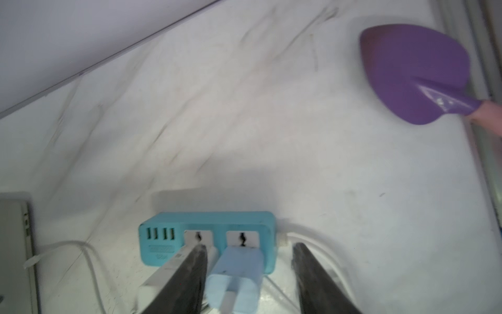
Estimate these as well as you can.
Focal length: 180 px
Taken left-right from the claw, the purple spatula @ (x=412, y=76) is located 14.1 cm right.
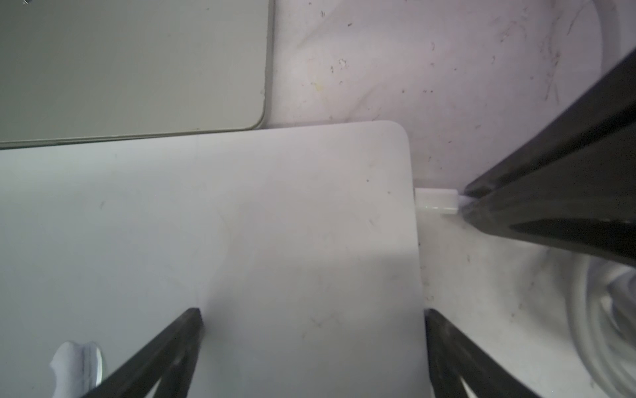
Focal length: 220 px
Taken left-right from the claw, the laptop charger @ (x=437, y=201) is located 5.2 cm right.
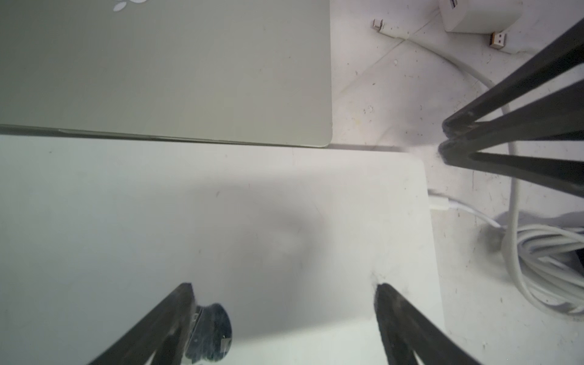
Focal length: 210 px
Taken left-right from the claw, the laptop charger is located 18.0 cm right.
